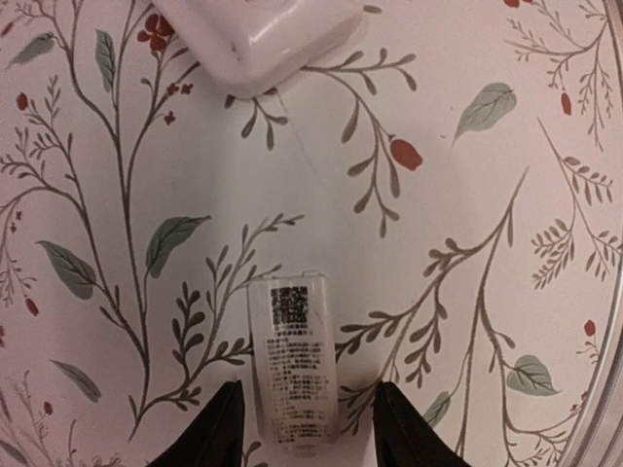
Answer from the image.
Looking at the surface at (317, 274) and the surface at (236, 39), the camera sits closer to the surface at (236, 39).
The depth of the surface at (341, 356) is 3.8 inches.
The camera sees the surface at (163, 214) at a depth of 3.7 inches.
